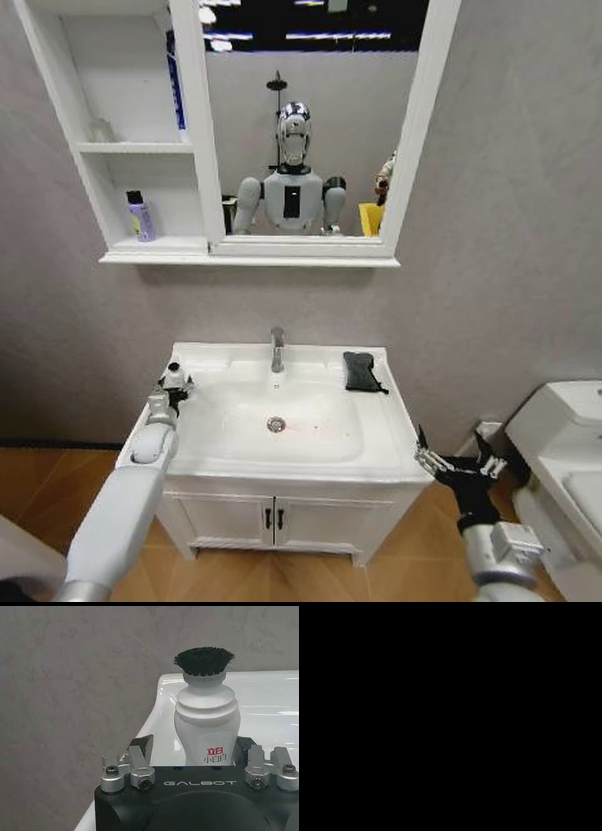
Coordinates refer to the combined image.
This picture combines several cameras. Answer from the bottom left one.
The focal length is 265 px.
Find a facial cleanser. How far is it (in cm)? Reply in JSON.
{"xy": [205, 720], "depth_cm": 15.0}
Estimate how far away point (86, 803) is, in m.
0.533
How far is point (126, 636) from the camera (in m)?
0.389
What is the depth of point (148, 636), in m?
0.382
